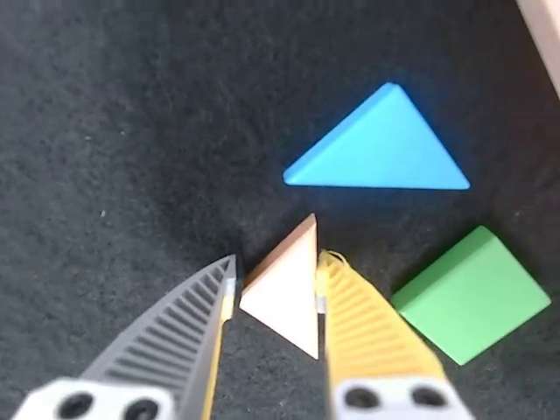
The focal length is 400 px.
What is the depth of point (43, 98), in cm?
9.0
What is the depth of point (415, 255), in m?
0.128
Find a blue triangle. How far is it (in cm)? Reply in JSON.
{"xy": [383, 146], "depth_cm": 10.8}
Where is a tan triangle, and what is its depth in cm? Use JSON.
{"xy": [278, 295], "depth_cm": 12.2}
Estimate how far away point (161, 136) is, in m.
0.102
